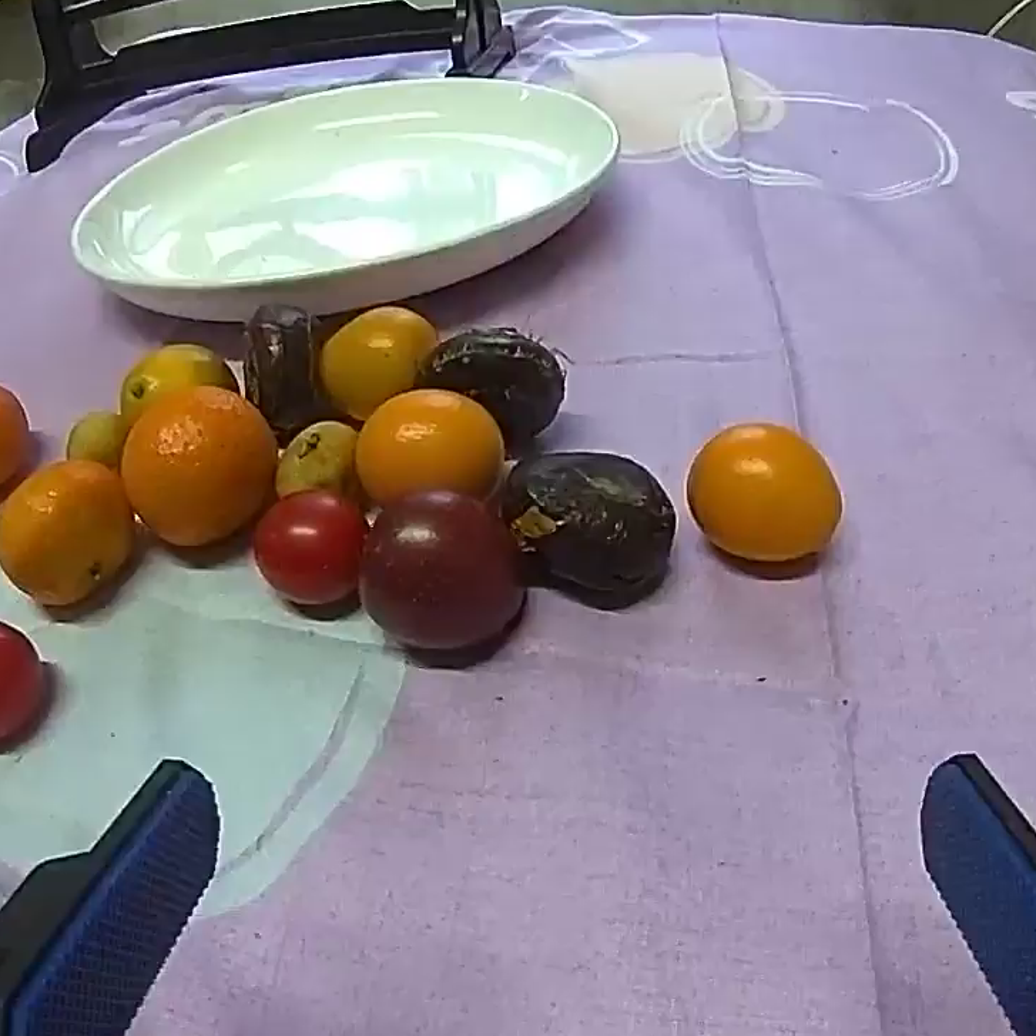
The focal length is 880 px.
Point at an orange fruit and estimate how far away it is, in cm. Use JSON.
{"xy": [198, 452], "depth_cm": 21.9}
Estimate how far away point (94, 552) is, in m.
0.21
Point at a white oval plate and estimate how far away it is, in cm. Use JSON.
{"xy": [372, 194], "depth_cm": 40.2}
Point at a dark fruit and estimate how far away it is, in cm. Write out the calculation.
Position in the image: (443, 580)
Edge pixels: (362, 572), (522, 572)
Span in pixels = 522 - 362 = 160 px
True span: about 3.6 cm
Distance from the camera = focal length * true span / span in pixels = 880 * 3.6 / 160 = 19.8 cm
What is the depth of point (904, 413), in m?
0.26
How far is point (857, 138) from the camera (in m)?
0.42
